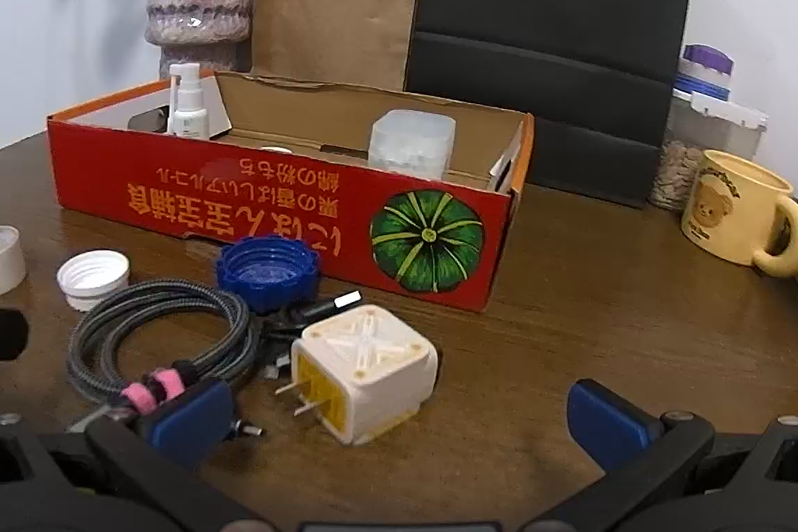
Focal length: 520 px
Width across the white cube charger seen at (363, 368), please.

5.5 cm.

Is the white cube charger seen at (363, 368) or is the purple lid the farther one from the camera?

The purple lid.

